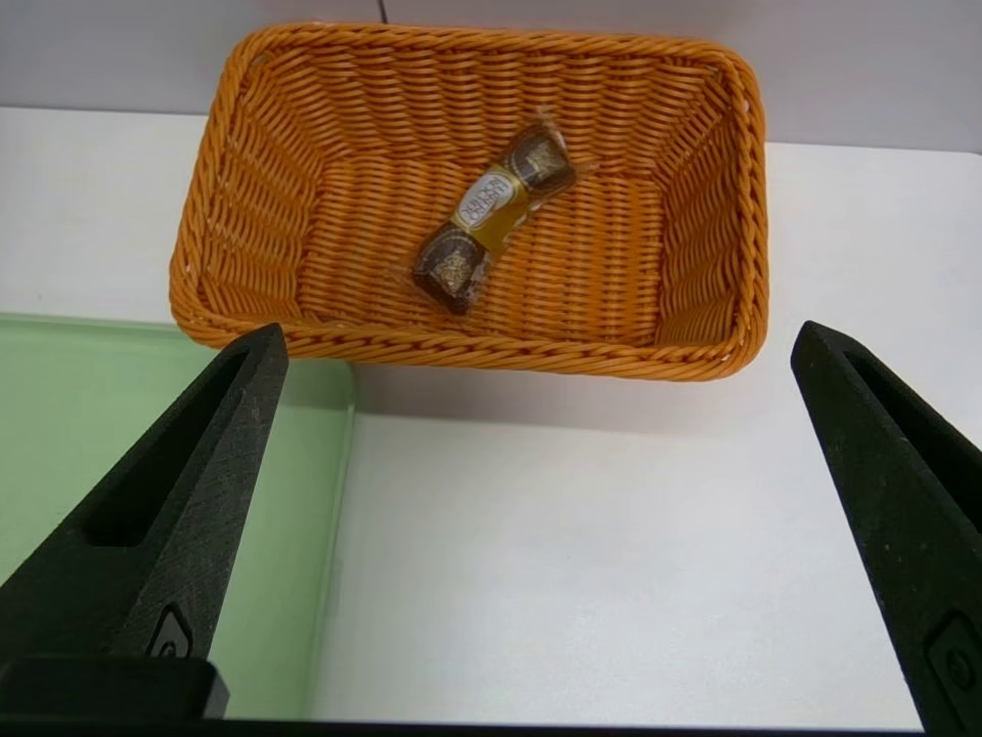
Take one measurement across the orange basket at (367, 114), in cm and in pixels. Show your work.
True span ~ 29.4 cm
Opposite edges: (192, 180), (764, 214)
Span in pixels = sqrt((764 - 192)**2 + (214 - 180)**2) = 573 px
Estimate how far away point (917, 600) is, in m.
0.08
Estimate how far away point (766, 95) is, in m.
0.41
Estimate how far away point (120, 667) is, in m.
0.06
